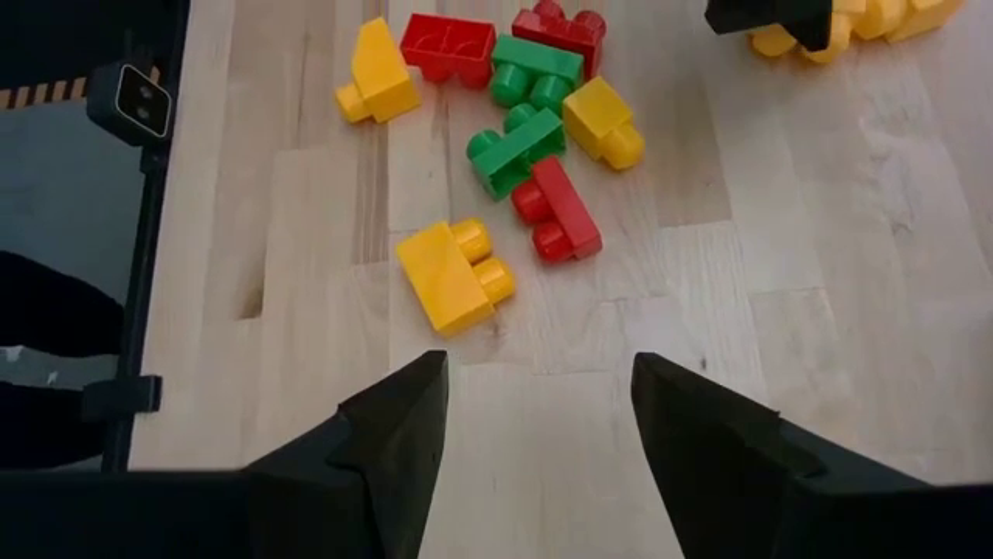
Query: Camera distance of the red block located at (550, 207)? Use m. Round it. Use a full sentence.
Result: The depth of the red block located at (550, 207) is 0.32 m.
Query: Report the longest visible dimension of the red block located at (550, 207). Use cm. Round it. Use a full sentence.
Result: The estimate for the length of the red block located at (550, 207) is 6 cm.
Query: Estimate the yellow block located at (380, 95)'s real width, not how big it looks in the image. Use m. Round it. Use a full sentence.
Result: The width across the yellow block located at (380, 95) works out to 0.05 m.
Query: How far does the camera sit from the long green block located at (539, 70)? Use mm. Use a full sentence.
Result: The long green block located at (539, 70) sits 344 mm from the camera.
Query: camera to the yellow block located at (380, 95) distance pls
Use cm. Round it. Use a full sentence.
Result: From where the picture was taken, the yellow block located at (380, 95) is about 36 cm away.
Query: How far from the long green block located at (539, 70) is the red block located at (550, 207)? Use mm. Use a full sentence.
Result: The distance separating the red block located at (550, 207) and the long green block located at (539, 70) is roughly 101 mm.
